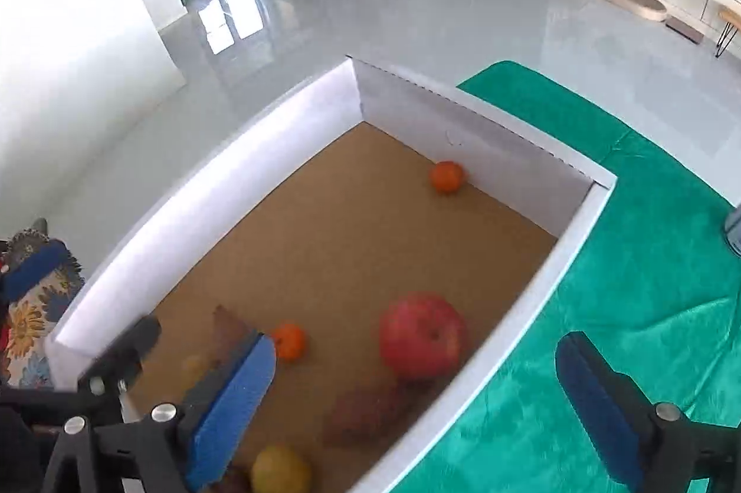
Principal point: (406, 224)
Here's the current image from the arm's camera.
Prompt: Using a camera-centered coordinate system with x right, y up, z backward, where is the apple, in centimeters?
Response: (0.6, -7.1, -24.7)

